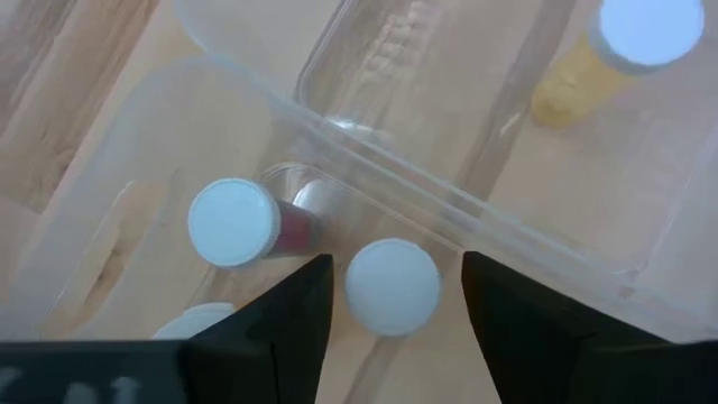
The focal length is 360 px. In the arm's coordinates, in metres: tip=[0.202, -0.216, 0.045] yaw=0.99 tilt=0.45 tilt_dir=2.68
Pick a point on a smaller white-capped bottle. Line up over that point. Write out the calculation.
Smaller white-capped bottle: pixel (393, 274)
Where the gripper would land: (395, 269)
Error right in the image ≈ -0.001 m
Error up in the image ≈ -0.001 m
Image right, in the arm's axes = (cos(yaw), sin(yaw)) = (cos(0.99), sin(0.99)) = (0.549, 0.836)
Image up, in the arm's axes = (-sin(yaw), cos(yaw)) = (-0.836, 0.549)
Move = error right × image right + error up × image up = -0.001 × (0.549, 0.836) + (-0.001) × (-0.836, 0.549) = (0.000, -0.001) m
Target = tip + move = (0.202, -0.216) + (0.000, -0.001) = (0.202, -0.217) m
Length of the move = √(0.000² + (-0.001)²) = 0.001 m
Already lined up (within 0.02 m)? 0.001 < 0.02, so yes
